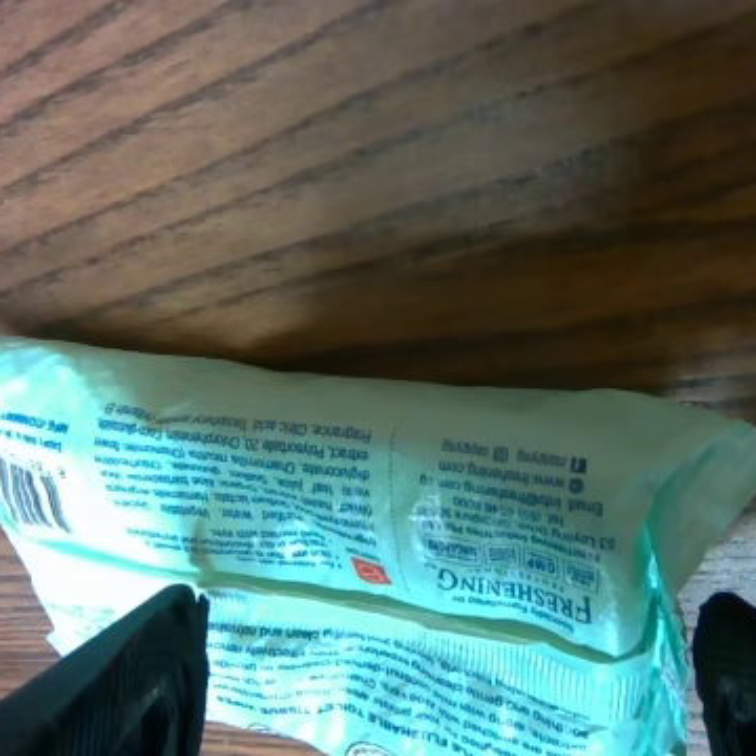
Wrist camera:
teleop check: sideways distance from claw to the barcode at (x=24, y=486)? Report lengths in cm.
left: 7.2 cm

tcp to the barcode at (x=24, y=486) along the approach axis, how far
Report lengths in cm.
about 2.0 cm

